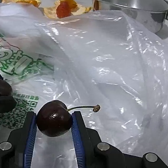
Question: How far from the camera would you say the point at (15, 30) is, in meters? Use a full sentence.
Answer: The distance from the camera to the point at (15, 30) is 0.166 meters.

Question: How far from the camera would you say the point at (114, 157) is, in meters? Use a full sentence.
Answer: The distance from the camera to the point at (114, 157) is 0.074 meters.

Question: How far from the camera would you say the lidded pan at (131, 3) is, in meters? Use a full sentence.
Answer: The distance from the camera to the lidded pan at (131, 3) is 0.263 meters.

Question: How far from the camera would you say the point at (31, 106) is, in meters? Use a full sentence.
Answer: The distance from the camera to the point at (31, 106) is 0.175 meters.

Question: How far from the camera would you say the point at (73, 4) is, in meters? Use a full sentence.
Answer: The distance from the camera to the point at (73, 4) is 0.313 meters.

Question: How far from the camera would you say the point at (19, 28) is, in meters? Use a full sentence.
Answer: The distance from the camera to the point at (19, 28) is 0.165 meters.

